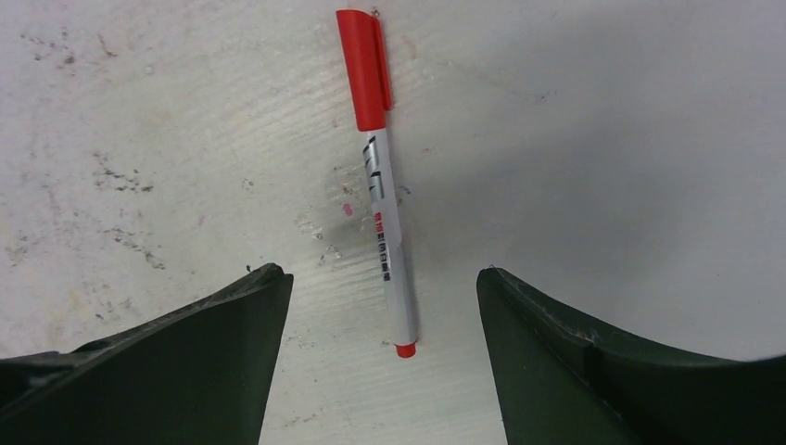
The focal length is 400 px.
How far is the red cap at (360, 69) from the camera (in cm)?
15.4
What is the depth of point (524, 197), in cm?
15.9
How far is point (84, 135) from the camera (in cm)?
17.7
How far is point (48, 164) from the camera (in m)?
0.184
